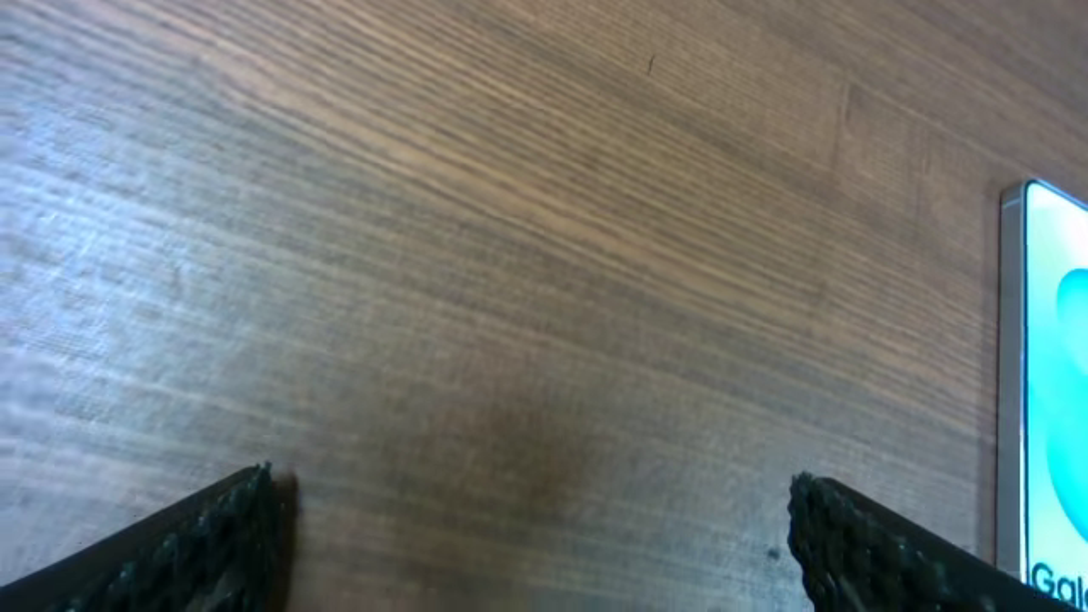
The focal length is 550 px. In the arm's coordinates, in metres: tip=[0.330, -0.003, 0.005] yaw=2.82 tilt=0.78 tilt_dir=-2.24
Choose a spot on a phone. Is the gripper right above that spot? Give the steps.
Phone: at (1044, 218)
Spot straight below the gripper: (504, 494)
Offset right in the image ≈ 0.192 m
Offset up in the image ≈ 0.090 m
Image right, in the arm's axes = (cos(yaw), sin(yaw)) = (cos(2.82), sin(2.82)) = (-0.949, 0.316)
Image up, in the arm's axes = (-sin(yaw), cos(yaw)) = (-0.316, -0.949)
Move = offset right * image right + offset up * image up = 0.192 * (-0.949, 0.316) + 0.090 * (-0.316, -0.949) = (-0.211, -0.025) m
New position = tip + move = (0.330, -0.003) + (-0.211, -0.025) = (0.119, -0.028) m
Length of the move = sqrt((-0.211)^2 + (-0.025)^2) = 0.212 m
Lined up (within 0.02 m)? 0.212 >= 0.02, so no
